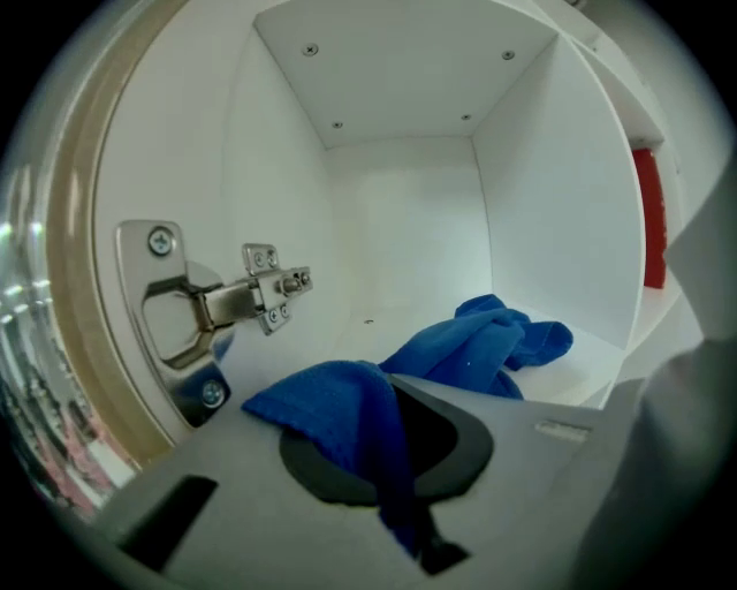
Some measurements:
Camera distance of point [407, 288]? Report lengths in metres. 0.308 metres
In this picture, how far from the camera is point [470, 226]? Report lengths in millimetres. 277 millimetres
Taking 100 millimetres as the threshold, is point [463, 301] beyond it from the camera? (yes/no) yes
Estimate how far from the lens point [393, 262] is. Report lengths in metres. 0.299 metres
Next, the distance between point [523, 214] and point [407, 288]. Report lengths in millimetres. 219 millimetres
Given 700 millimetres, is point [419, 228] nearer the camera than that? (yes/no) yes
